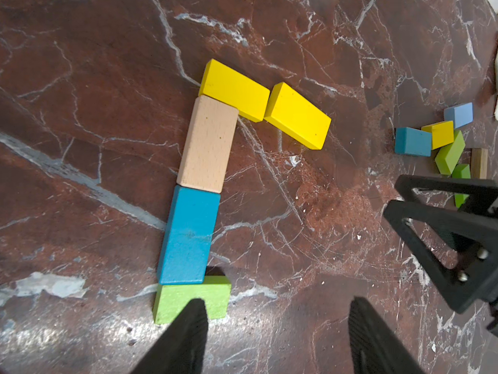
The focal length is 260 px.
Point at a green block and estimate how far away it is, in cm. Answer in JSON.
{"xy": [175, 297], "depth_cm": 17.2}
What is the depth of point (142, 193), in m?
0.17
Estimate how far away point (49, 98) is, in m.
0.14
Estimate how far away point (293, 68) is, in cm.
23.3
